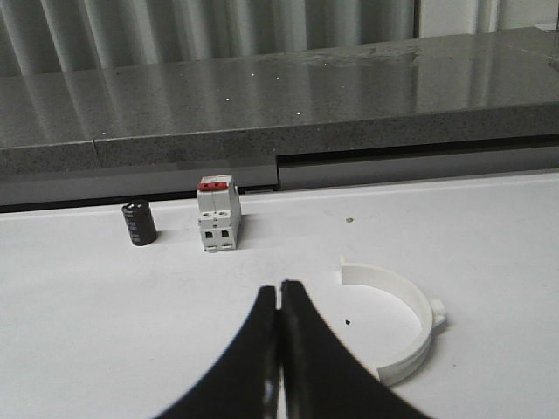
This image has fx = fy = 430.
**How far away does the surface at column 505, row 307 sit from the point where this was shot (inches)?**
14.1 in

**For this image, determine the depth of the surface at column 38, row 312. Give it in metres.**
0.412 m

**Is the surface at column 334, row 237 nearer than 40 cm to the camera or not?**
no

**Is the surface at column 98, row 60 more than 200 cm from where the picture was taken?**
no

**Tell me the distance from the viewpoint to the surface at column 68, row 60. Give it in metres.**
1.032 m

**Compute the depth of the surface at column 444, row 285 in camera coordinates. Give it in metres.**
0.390 m

